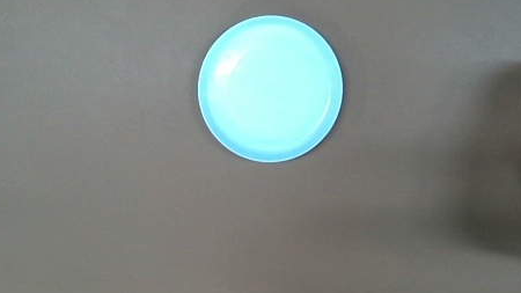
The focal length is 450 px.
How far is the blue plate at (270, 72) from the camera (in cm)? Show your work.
Real size: about 18.5 cm
Edge pixels: (270, 16), (270, 161)
Size in the image = 161 - 16 = 145 px
Depth = focal length * real size / size in the image = 450 * 18.5 / 145 = 57.4 cm
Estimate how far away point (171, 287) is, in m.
0.652
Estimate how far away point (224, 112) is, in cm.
59.7
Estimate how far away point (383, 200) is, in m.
0.611
